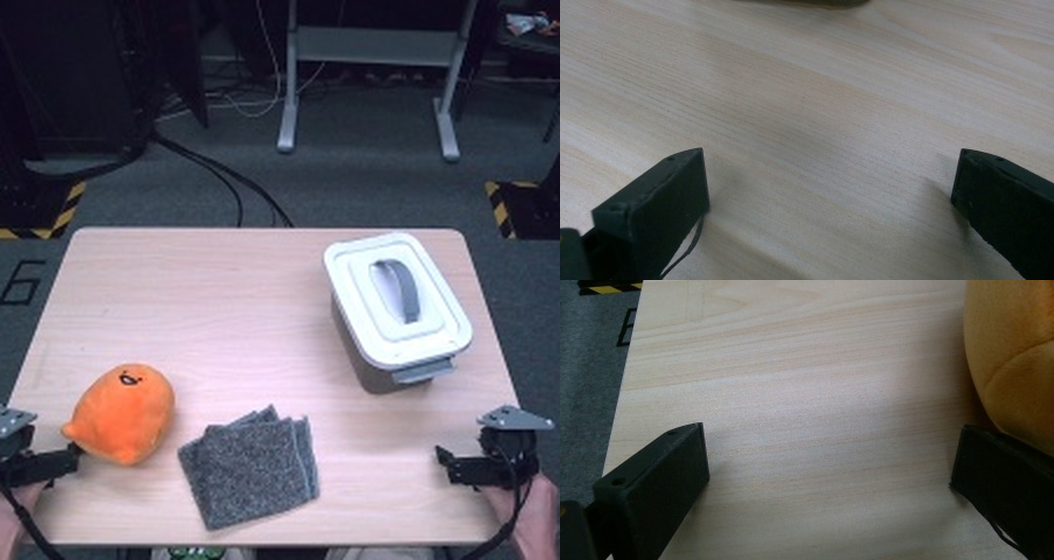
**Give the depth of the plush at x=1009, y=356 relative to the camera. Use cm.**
6.4 centimeters.

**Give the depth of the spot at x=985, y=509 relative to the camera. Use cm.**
7.2 centimeters.

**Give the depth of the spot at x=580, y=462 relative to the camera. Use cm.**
75.6 centimeters.

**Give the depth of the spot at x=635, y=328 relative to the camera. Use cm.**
13.8 centimeters.

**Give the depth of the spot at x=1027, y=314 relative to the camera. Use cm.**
5.8 centimeters.

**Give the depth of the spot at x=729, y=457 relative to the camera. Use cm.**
10.4 centimeters.

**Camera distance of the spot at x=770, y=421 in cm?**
11.1 centimeters.

